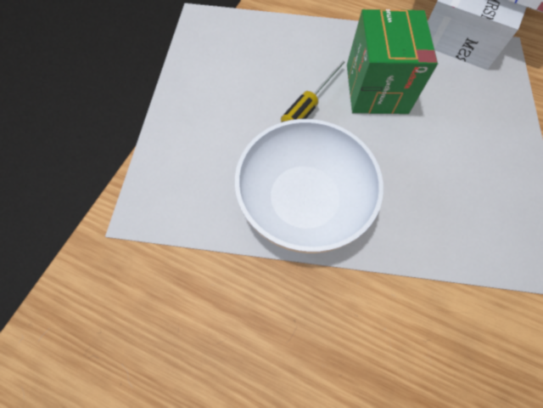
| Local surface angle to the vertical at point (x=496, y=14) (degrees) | 90 deg |
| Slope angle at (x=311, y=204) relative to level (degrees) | 0 deg |
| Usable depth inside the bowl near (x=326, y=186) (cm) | 3.1 cm |
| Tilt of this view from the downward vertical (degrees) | 24 deg |
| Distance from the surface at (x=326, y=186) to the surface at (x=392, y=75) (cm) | 11.0 cm |
